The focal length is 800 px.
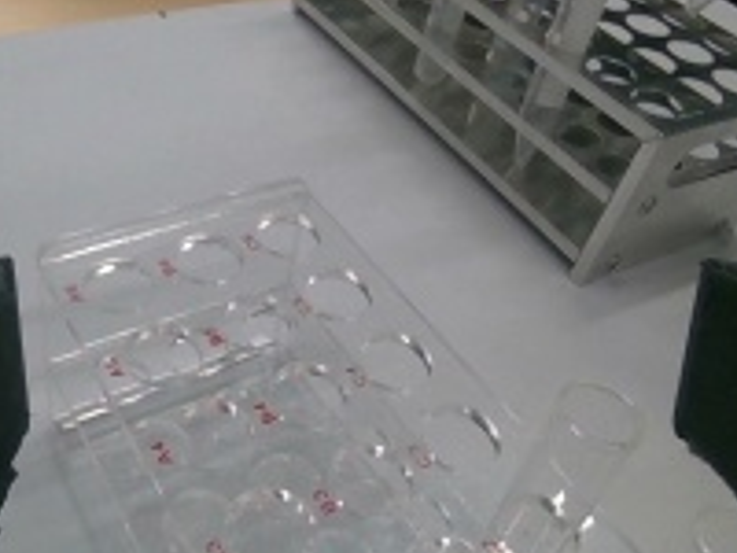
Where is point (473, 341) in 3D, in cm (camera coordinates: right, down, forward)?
(3.7, 2.4, 30.0)

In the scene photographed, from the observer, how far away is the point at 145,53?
0.401 meters

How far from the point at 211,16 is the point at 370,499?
350 millimetres

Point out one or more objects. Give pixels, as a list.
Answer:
- single uncapped clear tube (539, 492)

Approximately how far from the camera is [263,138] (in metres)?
0.367

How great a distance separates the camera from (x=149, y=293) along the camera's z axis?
0.188m

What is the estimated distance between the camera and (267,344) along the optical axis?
0.185 metres

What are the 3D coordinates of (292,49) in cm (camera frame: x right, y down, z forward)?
(-4.2, -12.2, 43.1)

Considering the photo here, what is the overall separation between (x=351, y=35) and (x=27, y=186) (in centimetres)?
19.7

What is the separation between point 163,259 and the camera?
0.644 feet

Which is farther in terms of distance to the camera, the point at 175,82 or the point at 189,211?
the point at 175,82

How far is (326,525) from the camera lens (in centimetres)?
15.5

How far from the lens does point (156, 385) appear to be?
0.557 ft

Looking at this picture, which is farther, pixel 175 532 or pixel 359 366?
pixel 359 366

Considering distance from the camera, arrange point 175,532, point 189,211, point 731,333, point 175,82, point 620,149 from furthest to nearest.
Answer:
point 175,82 > point 620,149 > point 189,211 > point 175,532 > point 731,333

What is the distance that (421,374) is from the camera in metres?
0.190

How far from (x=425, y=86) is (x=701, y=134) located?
5.43 inches

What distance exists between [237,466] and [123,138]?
8.92 inches
